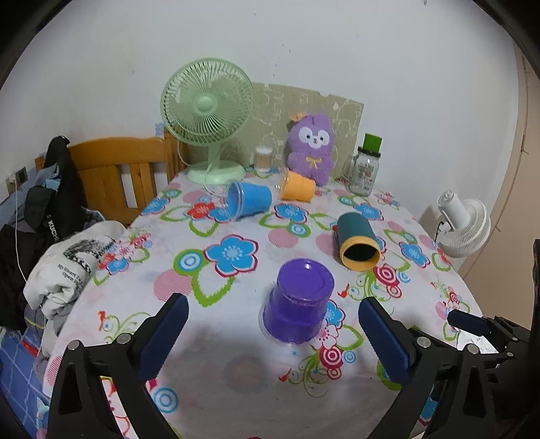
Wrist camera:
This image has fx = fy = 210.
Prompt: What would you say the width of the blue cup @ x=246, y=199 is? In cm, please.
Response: 6.4 centimetres

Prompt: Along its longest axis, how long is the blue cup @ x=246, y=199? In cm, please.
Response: 9.4 centimetres

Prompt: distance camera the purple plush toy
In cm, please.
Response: 54.1 centimetres

